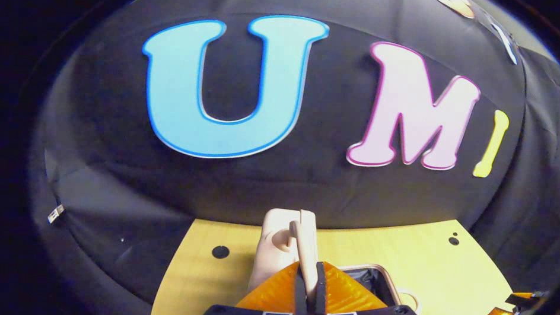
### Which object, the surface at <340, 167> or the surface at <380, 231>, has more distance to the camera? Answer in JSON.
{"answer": "surface at <380, 231>"}

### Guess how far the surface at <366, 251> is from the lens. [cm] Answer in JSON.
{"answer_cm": 48.9}

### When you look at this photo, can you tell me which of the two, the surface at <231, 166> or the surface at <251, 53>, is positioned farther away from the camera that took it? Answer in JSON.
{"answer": "surface at <231, 166>"}

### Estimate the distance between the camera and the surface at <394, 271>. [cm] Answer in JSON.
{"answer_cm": 39.3}

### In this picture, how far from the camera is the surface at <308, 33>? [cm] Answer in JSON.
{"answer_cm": 24.7}

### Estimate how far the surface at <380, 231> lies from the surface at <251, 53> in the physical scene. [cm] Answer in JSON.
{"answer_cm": 70.5}

